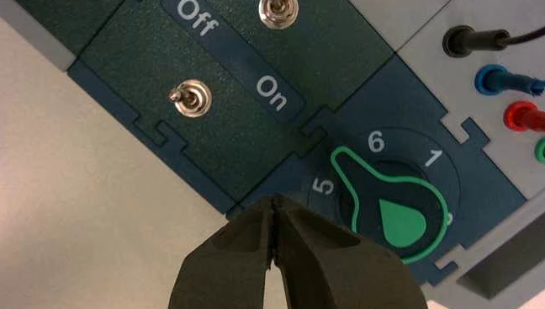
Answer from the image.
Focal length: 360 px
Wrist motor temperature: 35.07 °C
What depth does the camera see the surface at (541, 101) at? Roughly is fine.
Around 166 mm
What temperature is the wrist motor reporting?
The wrist motor is reporting 35.07 °C.
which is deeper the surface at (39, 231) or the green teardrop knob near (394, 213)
The surface at (39, 231)
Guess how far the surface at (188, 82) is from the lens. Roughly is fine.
Around 156 mm
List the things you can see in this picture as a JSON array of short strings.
["toggle switches", "dark panel with white lettering", "dial with a green outline", "coloured plugs", "black cable", "gripper fingers", "pale tabletop"]
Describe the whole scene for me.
A dark gripper reaches in from the bottom edge over a board with dark panels, lying at an angle on a pale surface. The board has metal toggle switches and a dial with a green outline. Coloured plugs stick out on the right side, one of them with a black cable.
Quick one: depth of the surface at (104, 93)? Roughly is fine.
Around 157 mm
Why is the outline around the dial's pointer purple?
The outline is actually green, not purple.
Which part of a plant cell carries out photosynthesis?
The chloroplast
